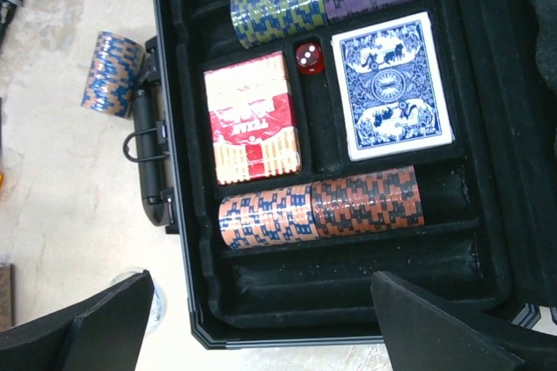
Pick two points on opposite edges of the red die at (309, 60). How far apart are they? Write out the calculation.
True size ≈ 2.2 cm
Endpoints: (309, 42), (309, 74)
Apparent size = 74 - 42 = 32 px
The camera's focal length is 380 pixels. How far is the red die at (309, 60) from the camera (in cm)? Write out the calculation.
Distance = focal length · true size / apparent size = 380 · 2.2 / 32 = 26.1 cm
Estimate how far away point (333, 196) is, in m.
0.247
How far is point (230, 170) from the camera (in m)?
0.291
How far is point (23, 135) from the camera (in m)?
0.403
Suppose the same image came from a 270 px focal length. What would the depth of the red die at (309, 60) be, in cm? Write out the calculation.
Distance = focal length · true size / apparent size = 270 · 2.2 / 32 = 18.6 cm
